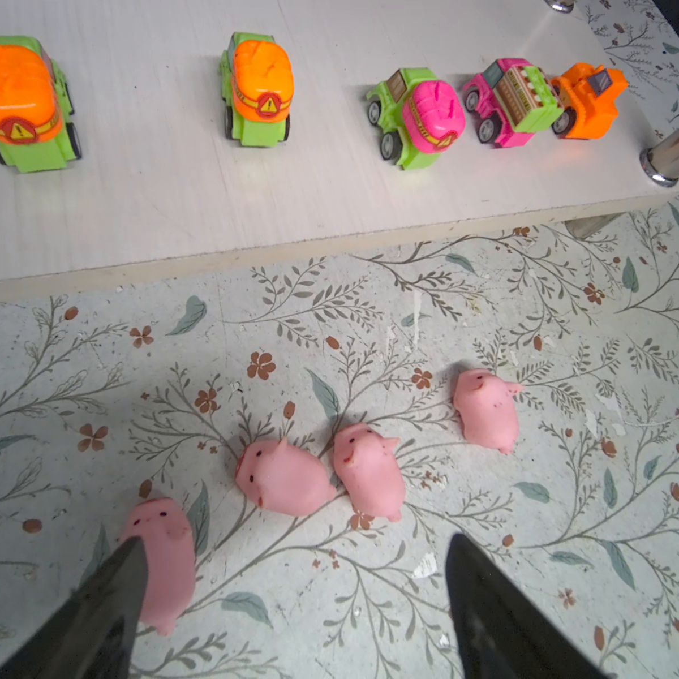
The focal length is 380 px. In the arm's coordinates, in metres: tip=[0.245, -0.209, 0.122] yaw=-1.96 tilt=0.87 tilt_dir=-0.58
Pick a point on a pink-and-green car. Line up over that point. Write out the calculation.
Pink-and-green car: pixel (417, 111)
Spot straight below the gripper: (244, 532)
Error right in the image ≈ 0.065 m
Error up in the image ≈ 0.175 m
Image right, in the arm's axes = (cos(yaw), sin(yaw)) = (cos(-1.96), sin(-1.96)) = (-0.379, -0.925)
Image up, in the arm's axes = (-sin(yaw), cos(yaw)) = (0.925, -0.379)
Move = error right · image right + error up · image up = 0.065 · (-0.379, -0.925) + 0.175 · (0.925, -0.379) = (0.137, -0.126) m
Goal = tip + move = (0.245, -0.209) + (0.137, -0.126) = (0.382, -0.335) m
Distance to move = √(0.137² + (-0.126)²) = 0.186 m
Lined up to begin with (within 0.02 m)? 0.186 ≥ 0.02, so no
